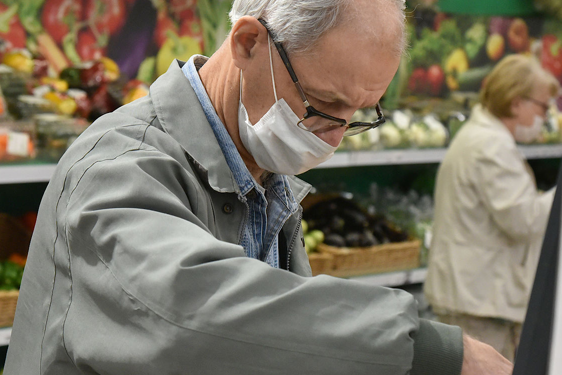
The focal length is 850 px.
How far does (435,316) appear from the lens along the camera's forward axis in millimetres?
3859

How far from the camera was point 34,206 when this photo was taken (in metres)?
3.61

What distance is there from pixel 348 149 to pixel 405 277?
678mm

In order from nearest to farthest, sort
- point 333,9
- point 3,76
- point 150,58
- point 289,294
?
point 289,294
point 333,9
point 3,76
point 150,58

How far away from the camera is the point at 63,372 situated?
1.12 m

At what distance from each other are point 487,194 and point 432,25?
151cm

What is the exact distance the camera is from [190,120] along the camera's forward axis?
4.25 ft

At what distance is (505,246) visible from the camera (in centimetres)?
346

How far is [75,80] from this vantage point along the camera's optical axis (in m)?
3.42

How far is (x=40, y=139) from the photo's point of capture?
298 cm

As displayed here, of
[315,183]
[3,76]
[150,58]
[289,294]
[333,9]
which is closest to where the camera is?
[289,294]

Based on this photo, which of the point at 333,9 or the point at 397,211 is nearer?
the point at 333,9

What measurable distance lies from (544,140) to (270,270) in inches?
152

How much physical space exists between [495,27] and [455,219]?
6.32 ft

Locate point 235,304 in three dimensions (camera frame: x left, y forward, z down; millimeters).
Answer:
(46, 861, 118)

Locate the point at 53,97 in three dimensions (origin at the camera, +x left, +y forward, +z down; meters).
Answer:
(0.84, 3.18, -0.33)

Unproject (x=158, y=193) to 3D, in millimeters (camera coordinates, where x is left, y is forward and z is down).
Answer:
(145, 1010, 7)

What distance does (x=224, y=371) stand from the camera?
0.87 m

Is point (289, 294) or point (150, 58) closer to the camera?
point (289, 294)

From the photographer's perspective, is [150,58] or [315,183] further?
[315,183]

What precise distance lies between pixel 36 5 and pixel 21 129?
2.37ft

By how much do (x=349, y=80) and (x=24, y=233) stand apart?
2.39m

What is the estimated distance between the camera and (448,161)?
354 cm
